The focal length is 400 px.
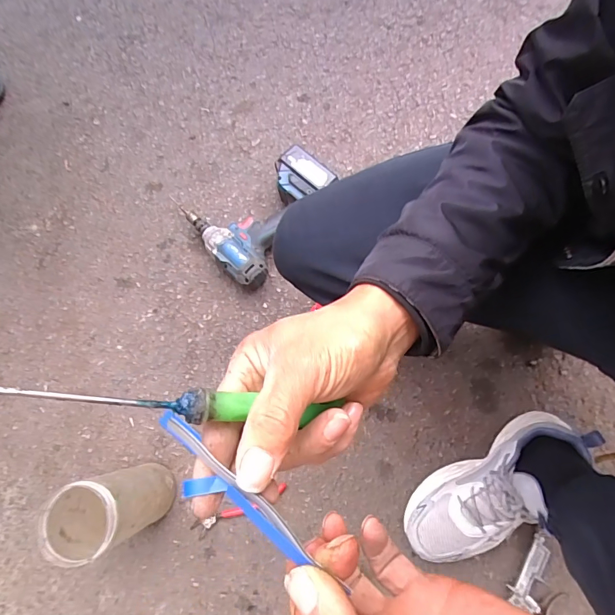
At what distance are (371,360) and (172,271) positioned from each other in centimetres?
56.9

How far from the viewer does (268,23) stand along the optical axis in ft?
2.77

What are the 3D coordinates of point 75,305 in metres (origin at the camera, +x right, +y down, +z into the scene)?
(-0.407, -0.004, 0.702)

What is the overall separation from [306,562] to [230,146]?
75.2cm

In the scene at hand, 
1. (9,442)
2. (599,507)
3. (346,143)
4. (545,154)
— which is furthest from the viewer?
(346,143)

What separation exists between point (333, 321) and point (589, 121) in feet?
0.61

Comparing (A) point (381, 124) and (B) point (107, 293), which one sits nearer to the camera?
(B) point (107, 293)

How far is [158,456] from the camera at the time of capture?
640 mm

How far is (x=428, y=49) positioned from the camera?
0.84 m

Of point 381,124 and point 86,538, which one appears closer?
point 86,538

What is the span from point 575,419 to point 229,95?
85.8 cm

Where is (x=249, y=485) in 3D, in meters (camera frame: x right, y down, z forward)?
(-0.028, 0.085, 0.192)

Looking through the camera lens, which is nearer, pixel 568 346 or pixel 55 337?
pixel 568 346

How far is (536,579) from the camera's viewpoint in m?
0.57

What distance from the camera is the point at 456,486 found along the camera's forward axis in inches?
21.62

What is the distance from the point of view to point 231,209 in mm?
744

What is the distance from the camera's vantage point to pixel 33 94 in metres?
0.80

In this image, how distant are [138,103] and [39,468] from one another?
68.5 cm

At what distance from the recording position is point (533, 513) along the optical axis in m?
0.49

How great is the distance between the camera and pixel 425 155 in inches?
16.90

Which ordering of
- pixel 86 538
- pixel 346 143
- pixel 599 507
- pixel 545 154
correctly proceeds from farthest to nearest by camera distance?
pixel 346 143, pixel 86 538, pixel 599 507, pixel 545 154

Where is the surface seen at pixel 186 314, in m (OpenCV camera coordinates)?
(-0.210, 0.013, 0.697)

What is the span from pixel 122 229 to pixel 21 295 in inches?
8.10
